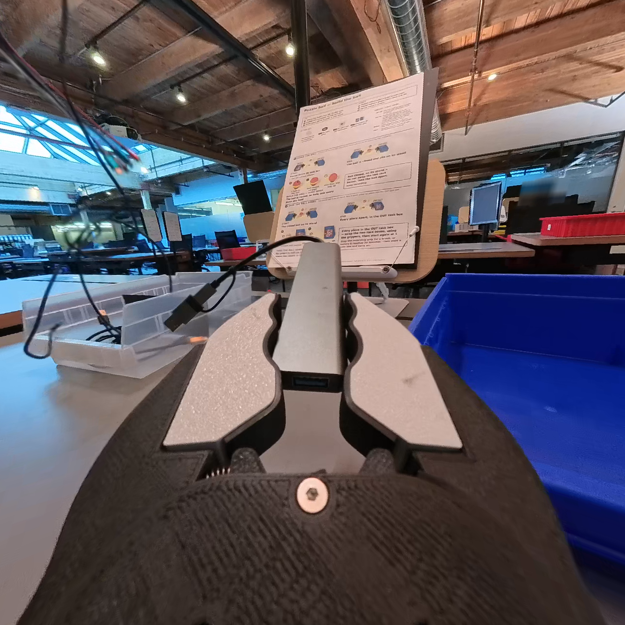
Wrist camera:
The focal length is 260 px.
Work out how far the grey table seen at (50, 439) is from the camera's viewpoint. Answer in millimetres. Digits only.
243

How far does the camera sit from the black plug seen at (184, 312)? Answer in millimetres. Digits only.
353

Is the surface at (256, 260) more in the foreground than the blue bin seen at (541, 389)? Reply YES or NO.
NO

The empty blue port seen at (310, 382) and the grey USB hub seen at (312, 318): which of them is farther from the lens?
grey USB hub

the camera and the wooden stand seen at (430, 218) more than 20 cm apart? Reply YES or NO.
YES

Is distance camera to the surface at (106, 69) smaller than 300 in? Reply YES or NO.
YES

